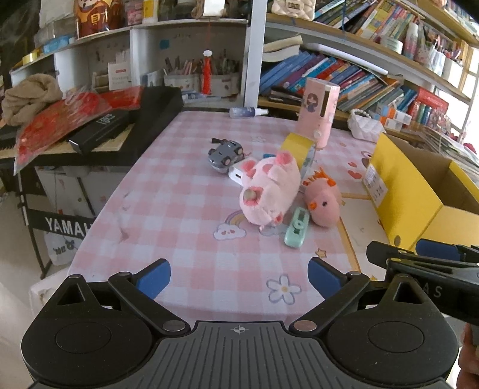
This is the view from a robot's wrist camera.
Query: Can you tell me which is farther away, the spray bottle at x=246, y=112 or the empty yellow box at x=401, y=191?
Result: The spray bottle.
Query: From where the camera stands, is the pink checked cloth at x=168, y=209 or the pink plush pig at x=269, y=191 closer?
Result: The pink plush pig.
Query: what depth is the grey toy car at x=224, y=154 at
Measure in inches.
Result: 14.3 in.
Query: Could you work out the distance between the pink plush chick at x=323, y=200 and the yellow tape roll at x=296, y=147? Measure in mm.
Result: 93 mm.
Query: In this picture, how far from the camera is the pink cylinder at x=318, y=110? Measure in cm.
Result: 44.1 cm.
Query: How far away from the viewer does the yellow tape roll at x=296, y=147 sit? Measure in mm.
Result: 327 mm.
